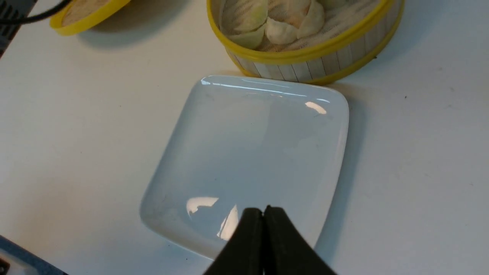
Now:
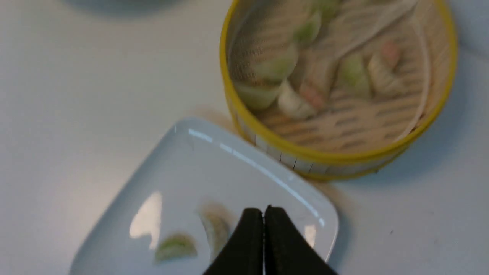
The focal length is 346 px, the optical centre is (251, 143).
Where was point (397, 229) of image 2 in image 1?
[411, 99]
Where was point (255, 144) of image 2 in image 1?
[260, 76]
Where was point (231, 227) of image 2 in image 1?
[262, 150]
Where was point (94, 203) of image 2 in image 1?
[152, 170]
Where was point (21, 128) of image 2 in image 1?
[87, 138]
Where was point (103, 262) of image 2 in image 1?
[170, 209]
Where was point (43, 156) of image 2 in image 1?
[107, 151]
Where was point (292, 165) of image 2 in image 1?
[295, 79]
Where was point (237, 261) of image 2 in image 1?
on the gripper
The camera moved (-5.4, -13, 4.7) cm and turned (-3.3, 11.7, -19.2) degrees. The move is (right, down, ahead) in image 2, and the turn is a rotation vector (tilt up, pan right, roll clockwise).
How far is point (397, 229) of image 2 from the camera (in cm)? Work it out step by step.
Same point in image 1: (411, 99)
Lens distortion: small
Corrected for the turn = (411, 99) rotated by (3.3, -11.7, 19.2) degrees = (341, 123)
Shift in y = 123 - 229 = -106 px
Pixels from centre = 123 - 143 = -20 px
Depth = (focal length × move down - pixels from centre × move ahead) / shift = (346 × (-13) - (-20) × 4.7) / (-106) = (-4498 - (-94)) / (-106) = -4404 / (-106) = 41.5 cm
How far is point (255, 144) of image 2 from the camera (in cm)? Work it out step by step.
Same point in image 1: (260, 76)
Lens distortion: small
Corrected for the turn = (260, 76) rotated by (3.3, -11.7, 19.2) degrees = (215, 50)
Shift in y = 50 - 144 = -94 px
Pixels from centre = 50 - 143 = -93 px
Depth = (focal length × move down - pixels from centre × move ahead) / shift = (346 × (-13) - (-93) × 4.7) / (-94) = (-4498 - (-437.1)) / (-94) = -4060.9 / (-94) = 43.2 cm
